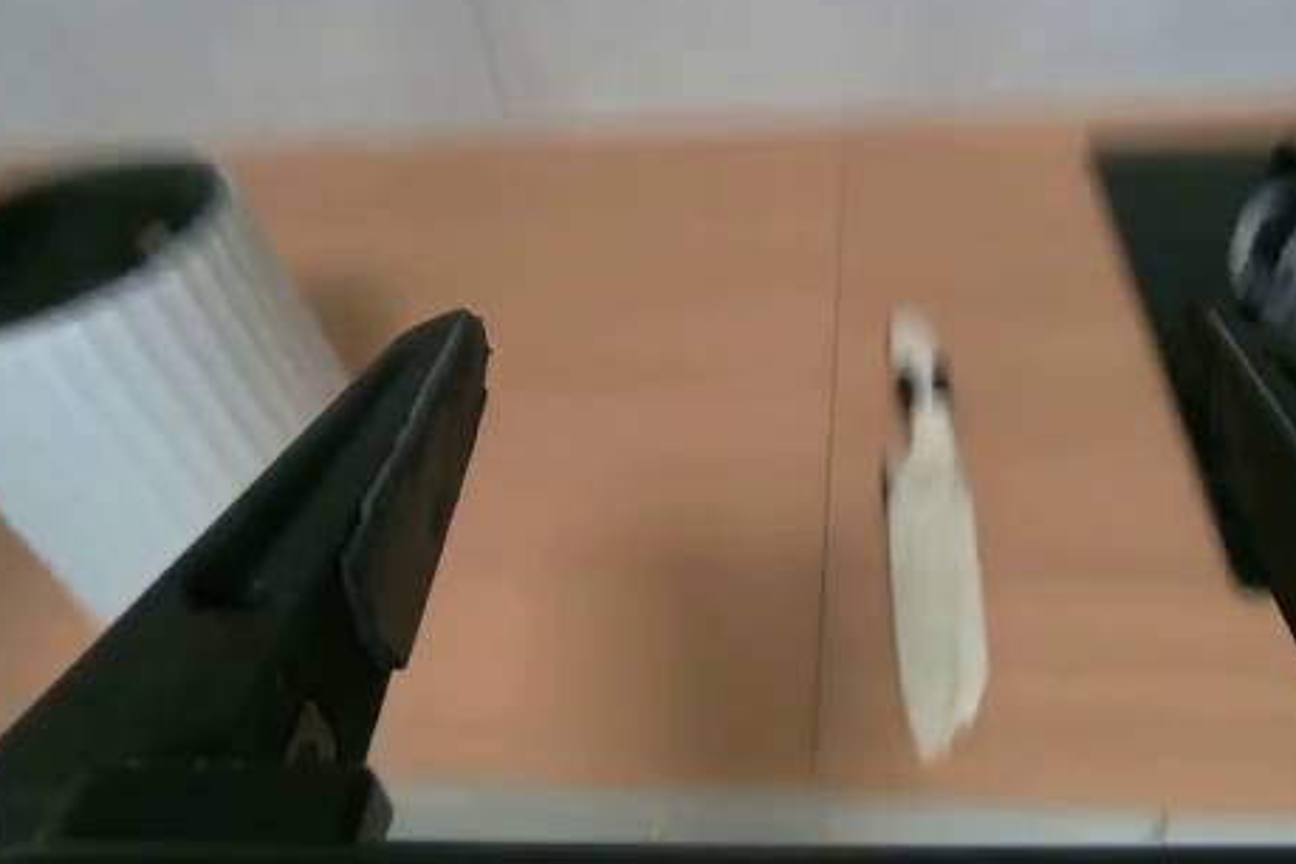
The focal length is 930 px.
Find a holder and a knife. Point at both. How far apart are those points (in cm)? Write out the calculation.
Holder: pixel (80, 385), depth ≈ 32.9 cm
Knife: pixel (930, 552), depth ≈ 45.0 cm
Offset in the image plane ≈ 33.7 cm
Depth offset = 45.0 - 32.9 = 12.1 cm
Straight-line distance = √(offset in the image plane² + depth offset²) = √(33.7² + 12.1²) = 35.8 cm
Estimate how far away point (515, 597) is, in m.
0.467
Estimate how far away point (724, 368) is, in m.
0.585
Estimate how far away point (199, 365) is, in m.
0.365
